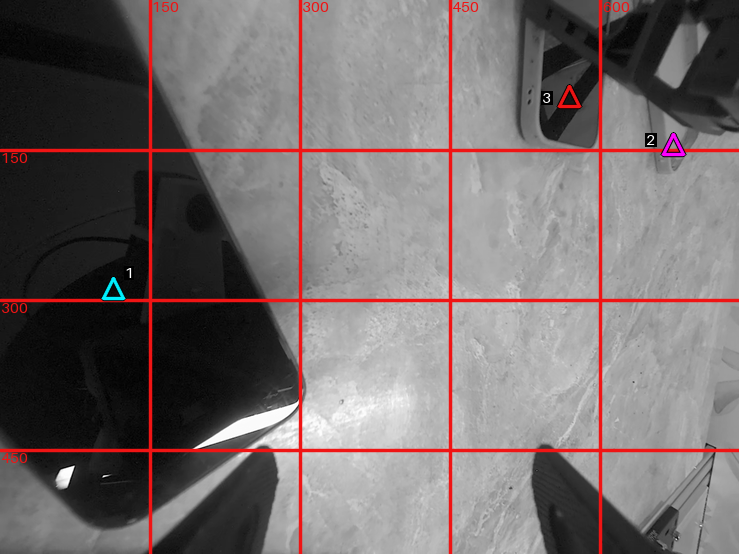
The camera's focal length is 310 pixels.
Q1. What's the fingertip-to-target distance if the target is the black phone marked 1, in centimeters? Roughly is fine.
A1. about 9 cm

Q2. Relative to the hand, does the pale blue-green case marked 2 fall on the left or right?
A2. right

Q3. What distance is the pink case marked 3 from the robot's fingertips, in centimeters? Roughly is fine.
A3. about 20 cm

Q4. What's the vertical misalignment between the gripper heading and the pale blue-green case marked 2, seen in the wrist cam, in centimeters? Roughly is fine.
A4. up by 7 cm

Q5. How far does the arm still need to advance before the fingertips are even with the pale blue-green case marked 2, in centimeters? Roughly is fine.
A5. about 23 cm

